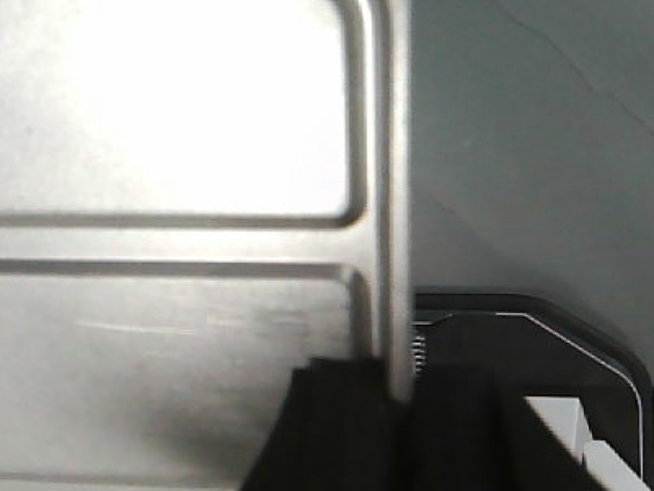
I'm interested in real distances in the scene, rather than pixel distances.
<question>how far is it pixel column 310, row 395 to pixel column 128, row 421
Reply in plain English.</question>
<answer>They're about 52 millimeters apart.</answer>
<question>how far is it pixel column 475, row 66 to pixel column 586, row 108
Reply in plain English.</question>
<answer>They're about 139 millimeters apart.</answer>
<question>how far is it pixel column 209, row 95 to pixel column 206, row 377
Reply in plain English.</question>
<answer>They're about 47 millimeters apart.</answer>
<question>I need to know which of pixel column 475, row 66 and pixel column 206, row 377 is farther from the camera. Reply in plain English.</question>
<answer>Looks like pixel column 475, row 66.</answer>
